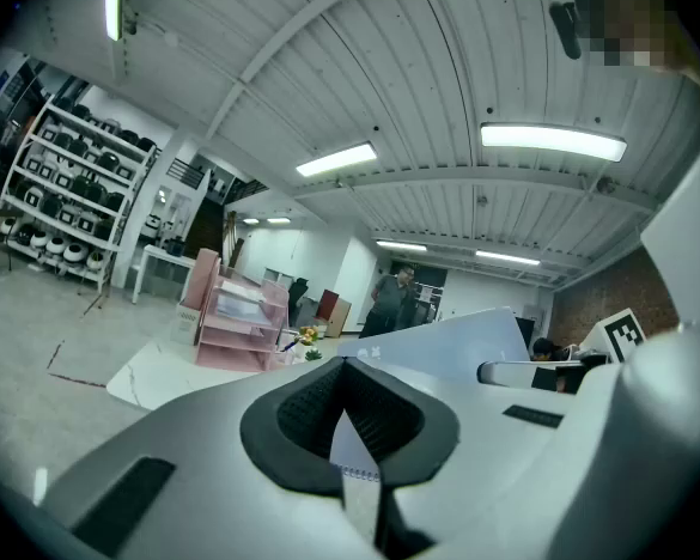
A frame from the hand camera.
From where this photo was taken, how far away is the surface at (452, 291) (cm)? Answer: 449
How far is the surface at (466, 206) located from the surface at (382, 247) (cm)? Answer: 271
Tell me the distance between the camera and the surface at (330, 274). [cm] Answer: 409
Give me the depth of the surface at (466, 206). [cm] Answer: 243
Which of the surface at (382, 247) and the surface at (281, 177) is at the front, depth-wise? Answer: surface at (281, 177)
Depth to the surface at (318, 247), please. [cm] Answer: 444
